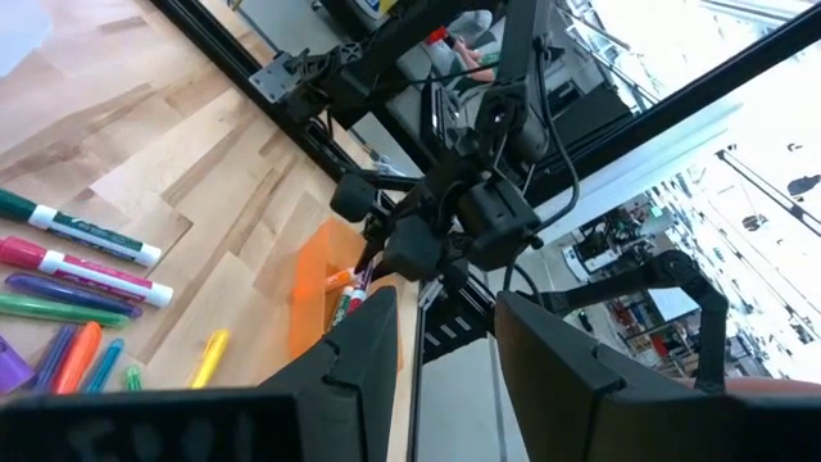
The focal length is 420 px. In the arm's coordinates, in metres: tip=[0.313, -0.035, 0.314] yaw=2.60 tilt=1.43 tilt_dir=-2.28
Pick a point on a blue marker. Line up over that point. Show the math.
Blue marker: at (104, 366)
Where the gripper would land: below the picture
Gap right in the picture ~ -0.023 m
Gap up in the picture ~ 0.118 m
Picture right, in the arm's axes = (cos(yaw), sin(yaw)) = (cos(2.60), sin(2.60)) = (-0.857, 0.516)
Picture up, in the arm's axes = (-sin(yaw), cos(yaw)) = (-0.516, -0.857)
Move = gap right * picture right + gap up * picture up = -0.023 * (-0.857, 0.516) + 0.118 * (-0.516, -0.857) = (-0.041, -0.113) m
Target = tip + move = (0.313, -0.035) + (-0.041, -0.113) = (0.272, -0.148) m
Distance to move = sqrt((-0.041)**2 + (-0.113)**2) = 0.120 m
Lined up before the move (within 0.02 m)? 0.120 >= 0.02, so no
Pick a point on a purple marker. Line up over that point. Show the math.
Purple marker: at (32, 284)
Where the gripper would land: below the picture
Gap right in the picture ~ -0.094 m
Gap up in the picture ~ 0.143 m
Picture right, in the arm's axes = (cos(yaw), sin(yaw)) = (cos(2.60), sin(2.60)) = (-0.857, 0.516)
Picture up, in the arm's axes = (-sin(yaw), cos(yaw)) = (-0.516, -0.857)
Move = gap right * picture right + gap up * picture up = -0.094 * (-0.857, 0.516) + 0.143 * (-0.516, -0.857) = (0.007, -0.171) m
Target = tip + move = (0.313, -0.035) + (0.007, -0.171) = (0.320, -0.206) m
Distance to move = sqrt(0.007**2 + (-0.171)**2) = 0.171 m
Lined up before the move (within 0.02 m)? 0.171 >= 0.02, so no
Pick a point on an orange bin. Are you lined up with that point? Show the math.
Orange bin: at (314, 308)
Where the gripper would land: below the picture
Gap right in the picture ~ 0.108 m
Gap up in the picture ~ 0.266 m
Picture right, in the arm's axes = (cos(yaw), sin(yaw)) = (cos(2.60), sin(2.60)) = (-0.857, 0.516)
Picture up, in the arm's axes = (-sin(yaw), cos(yaw)) = (-0.516, -0.857)
Move = gap right * picture right + gap up * picture up = 0.108 * (-0.857, 0.516) + 0.266 * (-0.516, -0.857) = (-0.230, -0.172) m
Target = tip + move = (0.313, -0.035) + (-0.230, -0.172) = (0.083, -0.207) m
Distance to move = sqrt((-0.230)**2 + (-0.172)**2) = 0.287 m
Lined up (within 0.02 m)? 0.287 >= 0.02, so no
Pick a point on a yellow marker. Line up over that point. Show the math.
Yellow marker: at (214, 348)
Where the gripper would land: below the picture
Gap right in the picture ~ 0.041 m
Gap up in the picture ~ 0.179 m
Picture right, in the arm's axes = (cos(yaw), sin(yaw)) = (cos(2.60), sin(2.60)) = (-0.857, 0.516)
Picture up, in the arm's axes = (-sin(yaw), cos(yaw)) = (-0.516, -0.857)
Move = gap right * picture right + gap up * picture up = 0.041 * (-0.857, 0.516) + 0.179 * (-0.516, -0.857) = (-0.128, -0.132) m
Target = tip + move = (0.313, -0.035) + (-0.128, -0.132) = (0.185, -0.167) m
Distance to move = sqrt((-0.128)**2 + (-0.132)**2) = 0.184 m
Lined up before the move (within 0.02 m)? 0.184 >= 0.02, so no
